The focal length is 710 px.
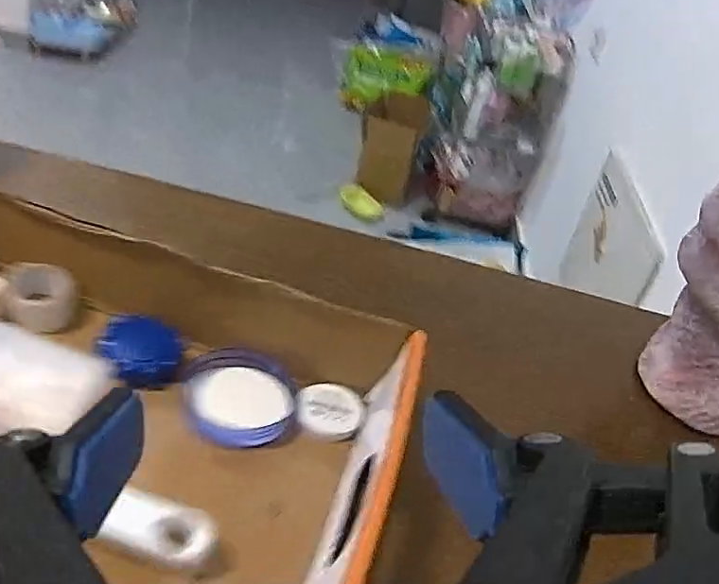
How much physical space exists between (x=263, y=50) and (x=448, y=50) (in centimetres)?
103.2

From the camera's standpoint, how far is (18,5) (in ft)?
8.220

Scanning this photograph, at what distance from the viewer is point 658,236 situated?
113.6cm

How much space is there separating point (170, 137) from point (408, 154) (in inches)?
32.42

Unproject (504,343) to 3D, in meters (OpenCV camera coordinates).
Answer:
(0.113, 0.041, 0.539)

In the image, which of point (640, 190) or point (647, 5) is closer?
point (640, 190)

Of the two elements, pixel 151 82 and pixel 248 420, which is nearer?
pixel 248 420

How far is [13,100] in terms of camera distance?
7.517 ft

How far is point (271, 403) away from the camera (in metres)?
0.419

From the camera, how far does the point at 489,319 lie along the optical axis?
1.839 feet

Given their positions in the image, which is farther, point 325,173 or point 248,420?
point 325,173

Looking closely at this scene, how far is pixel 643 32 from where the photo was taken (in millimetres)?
1380

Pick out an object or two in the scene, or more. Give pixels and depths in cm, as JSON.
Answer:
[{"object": "purple-rimmed lid", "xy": [239, 398], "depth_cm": 41.6}, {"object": "small white disc", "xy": [329, 412], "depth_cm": 42.5}]

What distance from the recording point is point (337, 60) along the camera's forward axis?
126.88 inches

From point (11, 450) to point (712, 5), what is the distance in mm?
1291

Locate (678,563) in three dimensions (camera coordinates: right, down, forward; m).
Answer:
(0.036, 0.030, 0.068)

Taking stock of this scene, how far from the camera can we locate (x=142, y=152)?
2.191m

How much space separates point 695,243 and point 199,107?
232.1 centimetres
